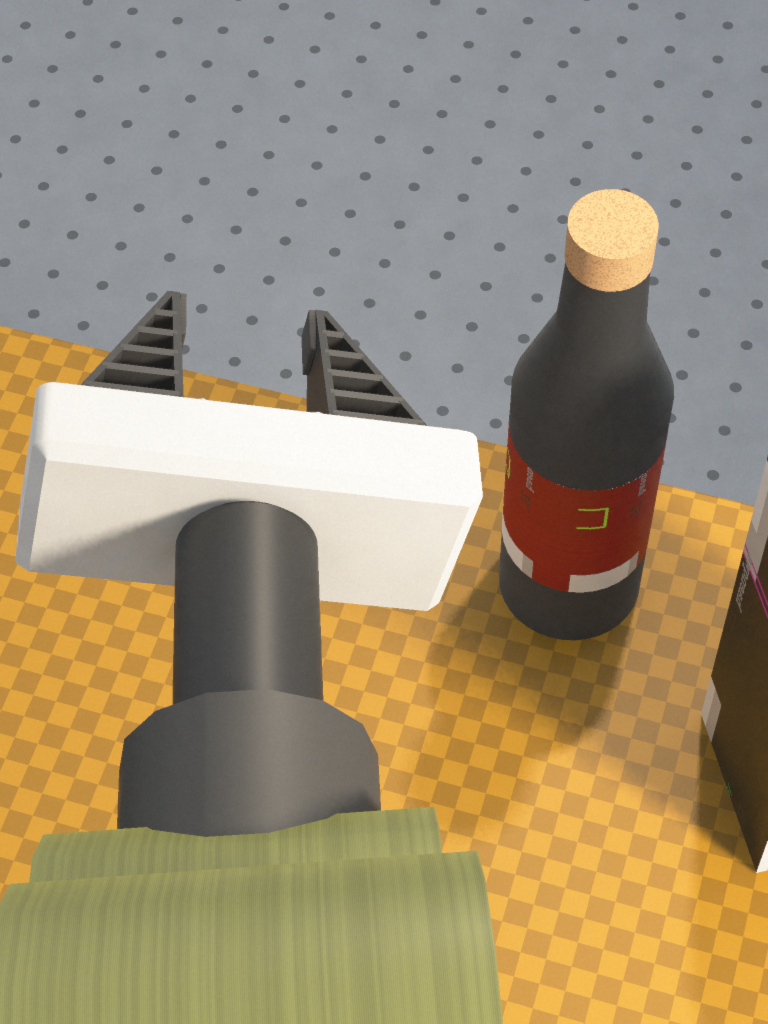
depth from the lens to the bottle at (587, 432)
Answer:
It's about 74.1 centimeters away.
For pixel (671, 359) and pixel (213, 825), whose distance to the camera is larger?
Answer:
I think pixel (671, 359).
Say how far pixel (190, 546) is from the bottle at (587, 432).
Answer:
About 20.9 centimeters.
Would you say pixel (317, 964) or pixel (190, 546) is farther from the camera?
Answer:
Pixel (190, 546) is the farther one.
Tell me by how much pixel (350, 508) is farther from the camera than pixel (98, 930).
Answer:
Just about 18.9 centimeters.
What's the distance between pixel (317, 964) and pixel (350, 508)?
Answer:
It comes to 21.7 centimeters.
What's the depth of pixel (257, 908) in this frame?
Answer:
About 40.4 centimeters from the camera.
